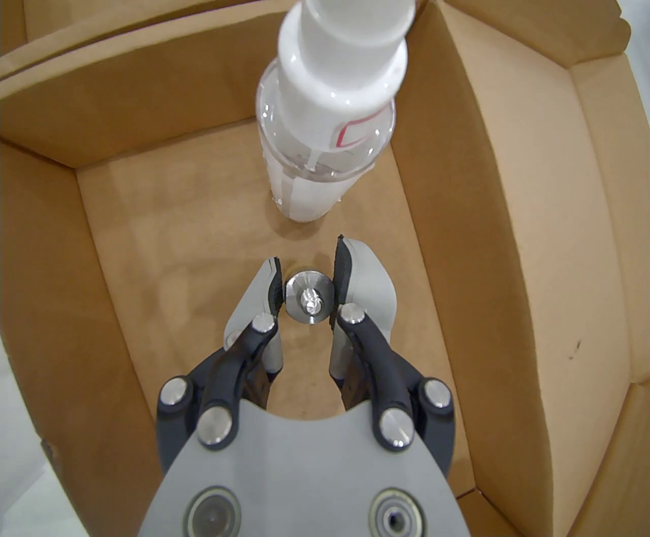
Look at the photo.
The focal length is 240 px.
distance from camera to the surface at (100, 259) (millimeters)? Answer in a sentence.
I'd estimate 148 millimetres.
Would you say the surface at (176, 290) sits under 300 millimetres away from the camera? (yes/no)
Yes.
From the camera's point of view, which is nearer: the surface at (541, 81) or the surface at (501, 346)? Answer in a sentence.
The surface at (501, 346) is closer to the camera.
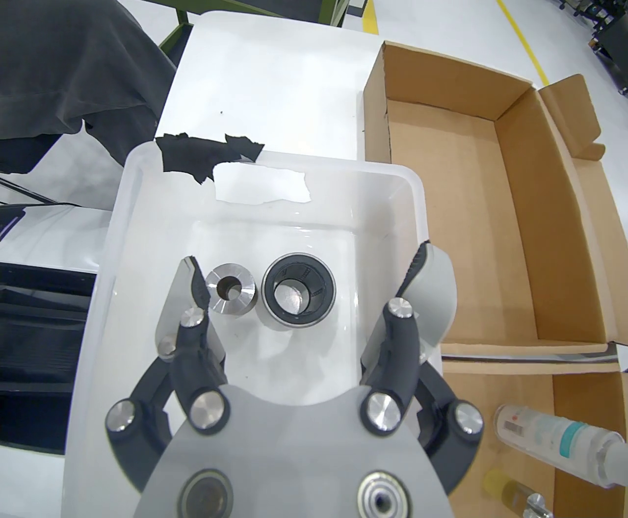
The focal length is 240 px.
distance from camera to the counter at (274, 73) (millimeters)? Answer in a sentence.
I'd estimate 309 millimetres.
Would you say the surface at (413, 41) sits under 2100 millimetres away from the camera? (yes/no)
Yes.
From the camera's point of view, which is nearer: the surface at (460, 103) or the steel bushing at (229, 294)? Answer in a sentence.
The steel bushing at (229, 294) is closer to the camera.
